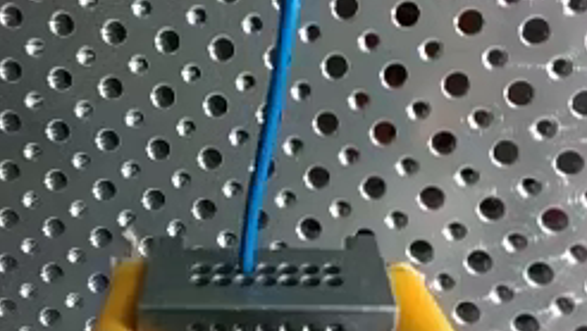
(1) How far from the camera would you say the grey connector at column 268, row 289 is? Use a full sentence.
Solution: Along the camera's viewing axis, the grey connector at column 268, row 289 is 11.3 centimeters out.
(2) Is distance camera to the perforated worktop at column 557, row 115 smaller than 60 centimeters? True or false?
Solution: True
(3) the spot at pixel column 287, row 272 vs the spot at pixel column 215, row 177, which is further away
Use a full sentence.
Solution: Of the two, the spot at pixel column 287, row 272 and the spot at pixel column 215, row 177, the farther is the spot at pixel column 215, row 177.
(4) How far away from the viewer does the spot at pixel column 170, row 144 sit? Use a full sentence.
Solution: From the lens, the spot at pixel column 170, row 144 is about 26.3 centimeters away.
(5) What's the range from the camera to the spot at pixel column 184, row 215? Use a full sentence.
Solution: The distance from the camera to the spot at pixel column 184, row 215 comes out to 27.0 centimeters.
(6) Kindly provide the distance between the grey connector at column 268, row 289 and the perforated worktop at column 557, row 115. Use a full sentence.
Solution: A straight line from the grey connector at column 268, row 289 to the perforated worktop at column 557, row 115 would be 15.8 centimeters long.
(7) Checking: how far is the spot at pixel column 363, row 251 from my camera right now? Use a full sentence.
Solution: Seen from the camera, the spot at pixel column 363, row 251 lies at a depth of 12.2 centimeters.
(8) What's the depth to the spot at pixel column 292, row 194? Use a full sentence.
Solution: The depth of the spot at pixel column 292, row 194 is 26.4 centimeters.
